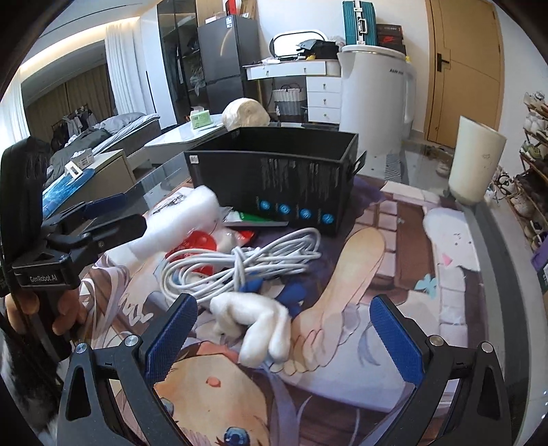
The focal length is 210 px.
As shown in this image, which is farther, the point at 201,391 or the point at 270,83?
the point at 270,83

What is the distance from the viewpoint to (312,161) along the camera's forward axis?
163 mm

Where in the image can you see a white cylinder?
(476, 161)

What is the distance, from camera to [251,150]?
0.30 m

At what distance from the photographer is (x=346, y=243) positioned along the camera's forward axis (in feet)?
0.66

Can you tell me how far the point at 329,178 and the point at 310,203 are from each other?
0.105 feet

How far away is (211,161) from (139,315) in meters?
0.17

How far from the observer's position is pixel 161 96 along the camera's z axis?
233.6 cm

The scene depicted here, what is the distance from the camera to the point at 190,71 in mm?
1945

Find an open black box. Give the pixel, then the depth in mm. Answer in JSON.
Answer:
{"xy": [274, 178], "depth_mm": 188}

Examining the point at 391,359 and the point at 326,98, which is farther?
the point at 326,98

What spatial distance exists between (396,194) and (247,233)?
21.1cm

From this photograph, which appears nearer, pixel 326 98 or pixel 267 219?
pixel 267 219

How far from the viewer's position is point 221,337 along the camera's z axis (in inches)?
5.57

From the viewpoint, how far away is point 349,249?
195 mm

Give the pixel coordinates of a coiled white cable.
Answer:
(240, 264)

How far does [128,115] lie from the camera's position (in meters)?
1.51

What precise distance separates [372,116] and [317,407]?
1.414ft

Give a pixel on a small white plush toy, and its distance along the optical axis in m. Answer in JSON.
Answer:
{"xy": [260, 326], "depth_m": 0.114}

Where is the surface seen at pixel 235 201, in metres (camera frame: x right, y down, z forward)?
(-0.052, -0.040, 0.225)

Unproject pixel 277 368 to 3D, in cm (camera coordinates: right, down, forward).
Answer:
(-0.4, 8.8, 12.3)
